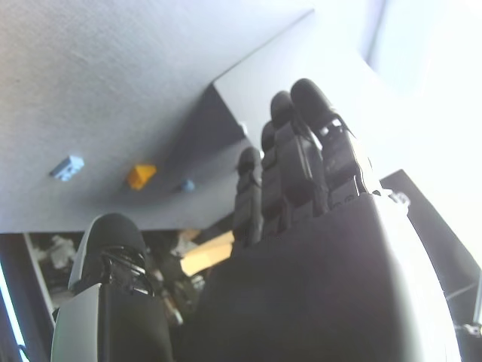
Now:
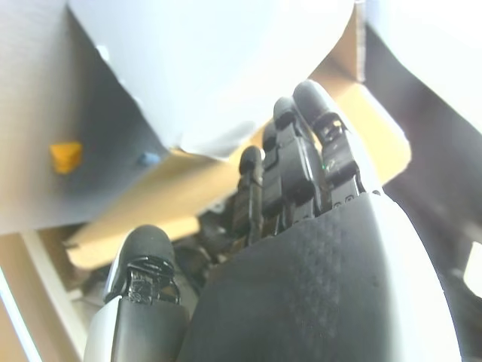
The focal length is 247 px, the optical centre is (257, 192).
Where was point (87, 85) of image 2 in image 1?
[188, 129]
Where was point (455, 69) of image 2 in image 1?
[427, 164]
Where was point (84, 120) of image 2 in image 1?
[169, 151]
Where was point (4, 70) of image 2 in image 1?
[151, 113]
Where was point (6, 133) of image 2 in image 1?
[118, 152]
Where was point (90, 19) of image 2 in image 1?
[236, 102]
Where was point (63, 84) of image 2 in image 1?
[175, 127]
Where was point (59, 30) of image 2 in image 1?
[197, 96]
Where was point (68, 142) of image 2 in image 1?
[149, 165]
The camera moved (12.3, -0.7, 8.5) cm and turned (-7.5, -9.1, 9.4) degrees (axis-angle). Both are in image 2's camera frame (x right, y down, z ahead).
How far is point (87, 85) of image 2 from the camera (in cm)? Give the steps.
Same point in image 1: (188, 129)
Lens distortion: small
Corrected for the turn = (188, 129) rotated by (7.5, 9.1, -9.4) degrees = (215, 105)
Shift in x = 215 - 87 = 128 px
Pixels from centre = 215 - 257 = -42 px
Depth = (focal length * move right - pixels from centre * move ahead) / shift = (247 * 12.3 - (-42) * 8.5) / 128 = (3038.1 - (-357)) / 128 = 3395.1 / 128 = 26.5 cm
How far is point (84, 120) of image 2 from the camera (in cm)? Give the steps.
Same point in image 1: (169, 151)
Lens distortion: small
Corrected for the turn = (169, 151) rotated by (7.5, 9.1, -9.4) degrees = (201, 131)
Shift in x = 201 - 84 = 117 px
Pixels from centre = 201 - 257 = -56 px
Depth = (focal length * move right - pixels from centre * move ahead) / shift = (247 * 12.3 - (-56) * 8.5) / 117 = (3038.1 - (-476)) / 117 = 3514.1 / 117 = 30.0 cm
